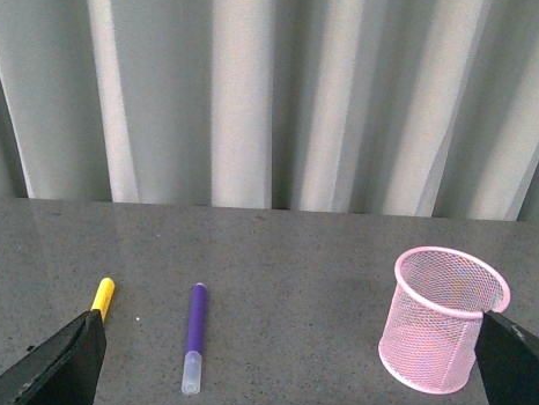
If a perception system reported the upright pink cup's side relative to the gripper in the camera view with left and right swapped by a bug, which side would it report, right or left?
Left.
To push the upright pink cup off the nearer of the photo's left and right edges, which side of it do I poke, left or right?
Left.
